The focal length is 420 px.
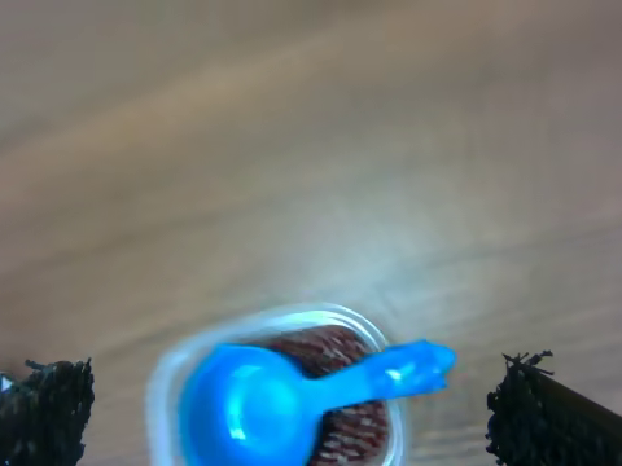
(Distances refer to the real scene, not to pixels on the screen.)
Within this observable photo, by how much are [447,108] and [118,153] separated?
12.44 inches

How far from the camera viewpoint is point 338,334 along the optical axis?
0.857ft

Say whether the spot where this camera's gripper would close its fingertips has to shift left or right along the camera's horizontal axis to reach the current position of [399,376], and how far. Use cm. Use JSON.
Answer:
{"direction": "right", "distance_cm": 5.2}

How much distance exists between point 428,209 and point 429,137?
2.42 inches

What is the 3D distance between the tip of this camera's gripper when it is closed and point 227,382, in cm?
18.8

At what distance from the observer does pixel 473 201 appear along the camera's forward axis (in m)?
0.329

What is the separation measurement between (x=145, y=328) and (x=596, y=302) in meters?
0.352

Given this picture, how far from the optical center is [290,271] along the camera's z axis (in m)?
0.349

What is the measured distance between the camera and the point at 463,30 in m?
0.365

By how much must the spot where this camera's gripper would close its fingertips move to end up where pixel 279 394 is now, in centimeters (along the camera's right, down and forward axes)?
(-1.6, 6.3, 15.9)

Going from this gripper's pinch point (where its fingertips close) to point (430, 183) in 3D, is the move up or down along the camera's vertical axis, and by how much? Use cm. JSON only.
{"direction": "up", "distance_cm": 7.4}

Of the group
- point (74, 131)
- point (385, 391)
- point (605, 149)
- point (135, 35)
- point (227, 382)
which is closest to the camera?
point (385, 391)

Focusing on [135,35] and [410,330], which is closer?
[410,330]

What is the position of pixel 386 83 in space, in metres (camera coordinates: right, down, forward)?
(0.066, -0.131, 0.370)

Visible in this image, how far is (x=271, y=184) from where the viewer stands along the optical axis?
1.218ft

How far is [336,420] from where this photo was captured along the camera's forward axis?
10.15 inches

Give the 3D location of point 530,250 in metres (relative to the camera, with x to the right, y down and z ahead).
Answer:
(0.161, 0.013, 0.312)

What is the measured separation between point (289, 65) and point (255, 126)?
0.068 metres

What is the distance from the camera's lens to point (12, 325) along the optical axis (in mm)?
398

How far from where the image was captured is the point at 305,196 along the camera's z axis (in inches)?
14.23

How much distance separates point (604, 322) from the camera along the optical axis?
29.1 cm

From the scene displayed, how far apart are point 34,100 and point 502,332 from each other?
1.636ft

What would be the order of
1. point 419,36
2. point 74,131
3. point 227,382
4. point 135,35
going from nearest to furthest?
1. point 227,382
2. point 419,36
3. point 135,35
4. point 74,131

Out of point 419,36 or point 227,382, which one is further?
point 419,36

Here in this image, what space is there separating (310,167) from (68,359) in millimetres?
281

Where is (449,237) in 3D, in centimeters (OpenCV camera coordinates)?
(10.6, 0.4, 32.7)

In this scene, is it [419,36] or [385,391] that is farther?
[419,36]
